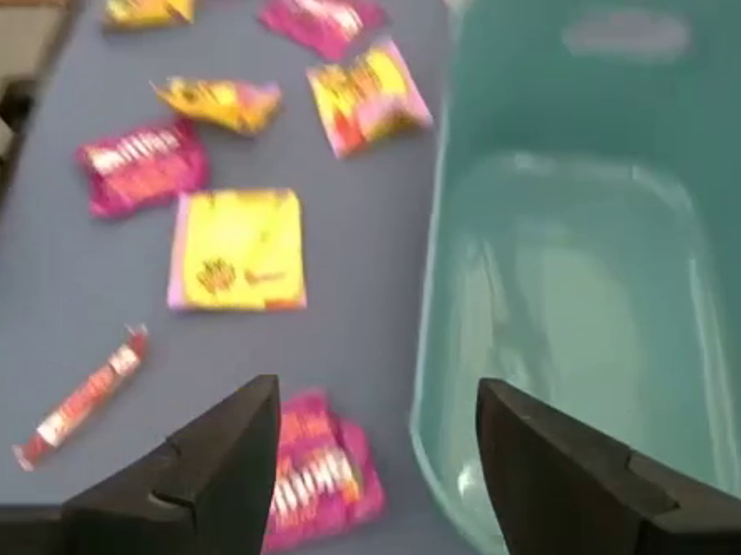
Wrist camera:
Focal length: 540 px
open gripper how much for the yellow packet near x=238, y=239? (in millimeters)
78 mm

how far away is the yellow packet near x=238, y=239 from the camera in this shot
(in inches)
13.1 in

